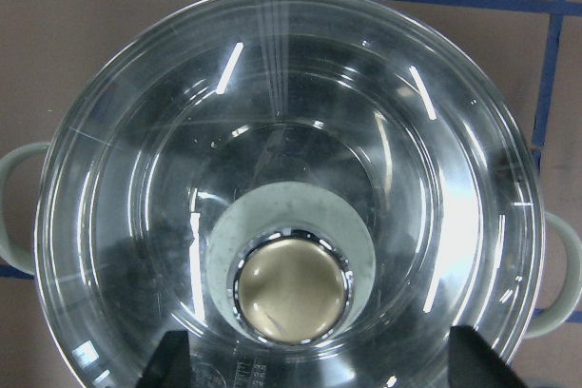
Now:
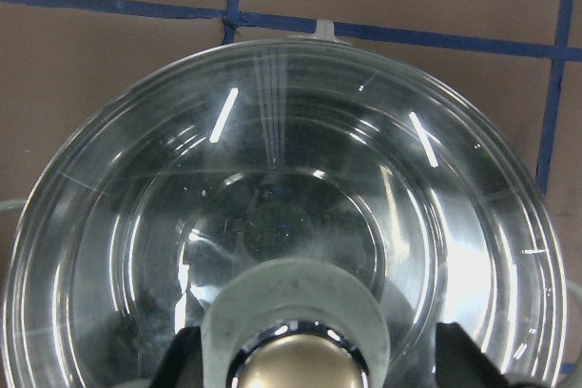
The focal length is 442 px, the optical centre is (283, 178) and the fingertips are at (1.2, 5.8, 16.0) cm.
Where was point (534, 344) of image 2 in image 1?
[518, 290]
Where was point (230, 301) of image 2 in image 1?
[232, 220]
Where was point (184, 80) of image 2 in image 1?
[190, 28]
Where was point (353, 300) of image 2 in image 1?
[342, 219]
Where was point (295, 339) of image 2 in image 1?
[287, 243]
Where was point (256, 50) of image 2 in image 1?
out of view
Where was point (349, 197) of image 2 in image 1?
[350, 148]
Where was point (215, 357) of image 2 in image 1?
[220, 270]
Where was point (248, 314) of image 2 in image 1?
[247, 230]
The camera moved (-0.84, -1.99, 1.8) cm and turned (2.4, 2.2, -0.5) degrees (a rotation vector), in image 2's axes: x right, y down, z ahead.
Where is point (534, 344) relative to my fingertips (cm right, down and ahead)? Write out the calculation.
Match in image 1: (518, 290)
Lens distortion: small
Corrected for the turn = (518, 290) rotated by (-2.4, -2.2, 0.5) degrees = (498, 310)
Parallax in x = 498 - 534 = -36 px
Pixels from centre = 498 - 283 = 215 px
Depth = (focal length * move right - pixels from centre * move ahead) / parallax = (442 * (-0.84) - 215 * 1.8) / (-36) = (-371.28 - 387) / (-36) = -758.28 / (-36) = 21.1 cm
Right of the camera = (x - centre x) * depth / focal length = (534 - 283) * 21.1 / 442 = 12.0 cm
Down from the camera = (y - centre y) * depth / focal length = (344 - 178) * 21.1 / 442 = 7.9 cm
Offset = (right, down, depth) - fingertips = (12.0, 7.9, 21.1) - (1.2, 5.8, 16.0) = (10.8, 2.1, 5.1) cm
Would closing now pinch that exact spot? no
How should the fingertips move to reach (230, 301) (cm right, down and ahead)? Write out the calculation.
Match in image 1: (232, 220)
Lens distortion: small
Corrected for the turn = (232, 220) rotated by (-2.4, -2.2, 0.5) degrees = (214, 239)
Parallax in y = 239 - 301 = -62 px
Pixels from centre = 239 - 178 = 61 px
Depth = (focal length * move down - pixels from centre * move ahead) / parallax = (442 * (-1.99) - 61 * 1.8) / (-62) = (-879.58 - 109.8) / (-62) = -989.38 / (-62) = 16.0 cm
Right of the camera = (x - centre x) * depth / focal length = (230 - 283) * 16.0 / 442 = -1.9 cm
Down from the camera = (y - centre y) * depth / focal length = (301 - 178) * 16.0 / 442 = 4.5 cm
Offset = (right, down, depth) - fingertips = (-1.9, 4.5, 16.0) - (1.2, 5.8, 16.0) = (-3.1, -1.3, 0.0) cm
Would closing now pinch that exact spot? maybe
